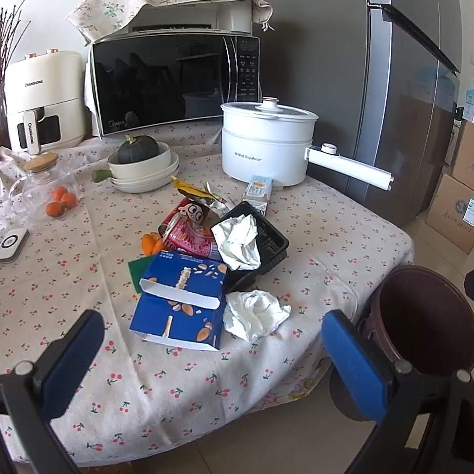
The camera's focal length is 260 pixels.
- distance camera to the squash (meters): 0.534
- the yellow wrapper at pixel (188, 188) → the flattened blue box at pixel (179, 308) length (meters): 0.211
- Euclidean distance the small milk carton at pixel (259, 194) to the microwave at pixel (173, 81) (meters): 0.372
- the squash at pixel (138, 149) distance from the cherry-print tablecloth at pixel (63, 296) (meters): 0.356
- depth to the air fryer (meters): 0.495
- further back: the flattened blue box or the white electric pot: white electric pot
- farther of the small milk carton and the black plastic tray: small milk carton
